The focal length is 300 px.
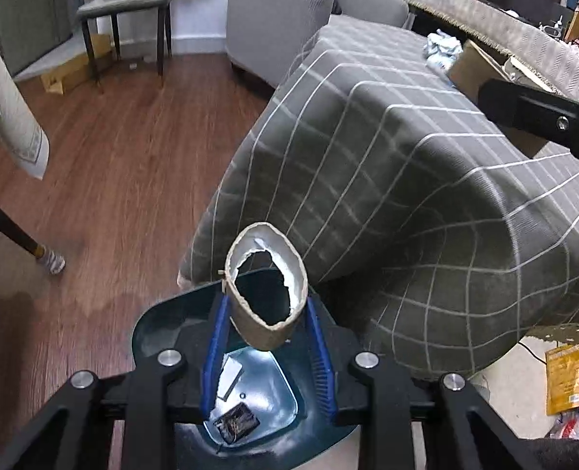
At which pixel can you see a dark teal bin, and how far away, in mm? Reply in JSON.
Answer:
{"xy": [152, 333], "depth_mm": 320}

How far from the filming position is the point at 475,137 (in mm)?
176

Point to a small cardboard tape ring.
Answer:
[264, 328]

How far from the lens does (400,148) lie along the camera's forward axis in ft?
0.566

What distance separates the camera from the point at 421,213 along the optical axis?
0.640 ft

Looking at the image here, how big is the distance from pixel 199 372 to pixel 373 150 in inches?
7.03

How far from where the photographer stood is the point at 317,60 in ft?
0.731

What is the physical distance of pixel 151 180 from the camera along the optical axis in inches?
30.72

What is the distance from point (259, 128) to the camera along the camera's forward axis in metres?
0.264

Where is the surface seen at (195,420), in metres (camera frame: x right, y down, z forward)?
(-0.023, 0.047, 0.062)

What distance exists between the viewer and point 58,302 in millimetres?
518

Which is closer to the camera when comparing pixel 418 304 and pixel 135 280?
pixel 418 304

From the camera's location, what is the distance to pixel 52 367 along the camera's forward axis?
433 millimetres

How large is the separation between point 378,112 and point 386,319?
189mm

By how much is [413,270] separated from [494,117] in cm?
16.6

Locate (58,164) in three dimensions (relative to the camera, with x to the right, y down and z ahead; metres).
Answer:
(-0.765, -0.234, 0.756)

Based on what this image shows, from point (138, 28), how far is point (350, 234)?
1.676 meters

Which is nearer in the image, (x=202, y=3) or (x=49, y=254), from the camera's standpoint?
(x=49, y=254)

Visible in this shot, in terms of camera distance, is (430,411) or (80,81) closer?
(430,411)
